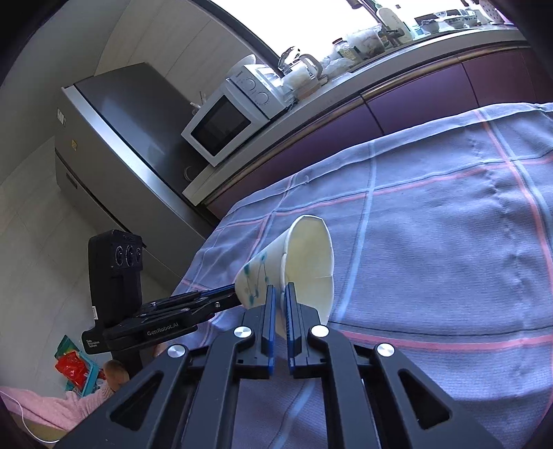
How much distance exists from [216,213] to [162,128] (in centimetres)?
53.9

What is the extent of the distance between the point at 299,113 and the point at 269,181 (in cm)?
25.6

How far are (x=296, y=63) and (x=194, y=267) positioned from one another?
0.985 m

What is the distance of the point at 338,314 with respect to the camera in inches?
5.80

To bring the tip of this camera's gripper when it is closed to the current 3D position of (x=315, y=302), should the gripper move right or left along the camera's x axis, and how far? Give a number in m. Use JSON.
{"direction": "right", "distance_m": 0.025}

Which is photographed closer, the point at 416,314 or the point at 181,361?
the point at 181,361

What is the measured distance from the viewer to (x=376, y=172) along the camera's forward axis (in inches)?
8.88

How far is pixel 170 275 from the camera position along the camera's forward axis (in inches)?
49.86

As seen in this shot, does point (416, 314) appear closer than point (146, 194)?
Yes

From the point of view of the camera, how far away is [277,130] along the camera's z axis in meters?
0.554

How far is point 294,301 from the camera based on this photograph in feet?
0.341

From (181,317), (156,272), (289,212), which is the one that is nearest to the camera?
(181,317)

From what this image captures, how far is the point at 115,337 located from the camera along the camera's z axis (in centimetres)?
11.2

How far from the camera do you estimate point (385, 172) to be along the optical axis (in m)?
0.214

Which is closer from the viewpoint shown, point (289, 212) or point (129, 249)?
point (129, 249)

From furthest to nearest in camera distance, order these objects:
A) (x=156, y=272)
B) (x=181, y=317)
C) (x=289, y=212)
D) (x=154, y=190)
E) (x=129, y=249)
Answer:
(x=156, y=272), (x=154, y=190), (x=289, y=212), (x=129, y=249), (x=181, y=317)

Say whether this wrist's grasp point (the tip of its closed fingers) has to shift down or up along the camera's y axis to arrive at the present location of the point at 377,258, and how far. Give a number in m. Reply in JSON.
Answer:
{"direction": "up", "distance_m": 0.021}

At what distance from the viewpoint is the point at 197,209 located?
2.871ft

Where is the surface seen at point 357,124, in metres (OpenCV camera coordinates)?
(0.213, -0.306, 0.480)

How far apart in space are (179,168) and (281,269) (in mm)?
925

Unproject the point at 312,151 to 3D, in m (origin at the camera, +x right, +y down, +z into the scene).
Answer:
(0.100, -0.253, 0.574)

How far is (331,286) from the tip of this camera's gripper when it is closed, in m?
0.046

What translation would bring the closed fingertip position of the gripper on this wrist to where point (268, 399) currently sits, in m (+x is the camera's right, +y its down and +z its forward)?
(-0.008, 0.086, 0.000)

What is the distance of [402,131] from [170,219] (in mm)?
875

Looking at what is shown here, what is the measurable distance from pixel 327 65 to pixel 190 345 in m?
1.150

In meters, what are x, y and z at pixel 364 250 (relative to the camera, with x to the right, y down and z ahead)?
(0.074, 0.009, 0.171)

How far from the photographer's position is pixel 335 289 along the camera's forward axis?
166 millimetres
